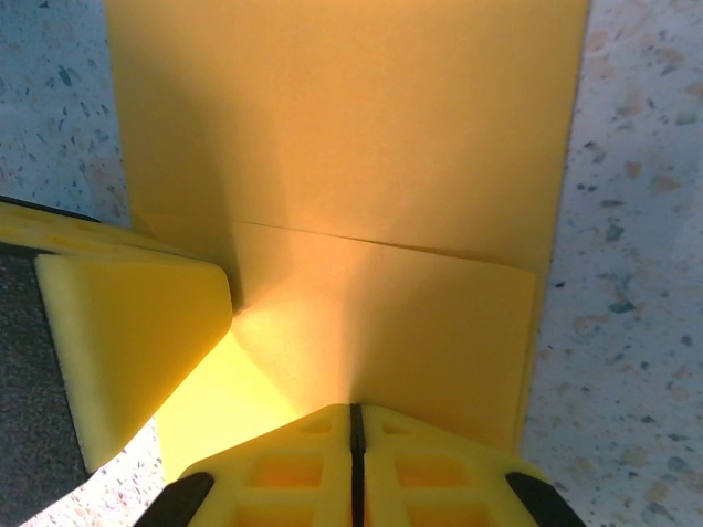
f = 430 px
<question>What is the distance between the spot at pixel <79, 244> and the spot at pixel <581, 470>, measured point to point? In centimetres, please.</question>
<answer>9.4 centimetres</answer>
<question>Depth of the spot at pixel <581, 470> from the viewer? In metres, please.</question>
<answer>0.075 metres</answer>
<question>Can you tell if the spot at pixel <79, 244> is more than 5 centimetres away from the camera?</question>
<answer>yes</answer>
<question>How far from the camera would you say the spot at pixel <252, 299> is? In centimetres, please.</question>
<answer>9.7 centimetres</answer>
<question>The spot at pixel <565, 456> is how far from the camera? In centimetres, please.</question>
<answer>7.6 centimetres</answer>
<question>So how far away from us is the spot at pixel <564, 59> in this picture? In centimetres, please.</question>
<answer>6.1 centimetres</answer>
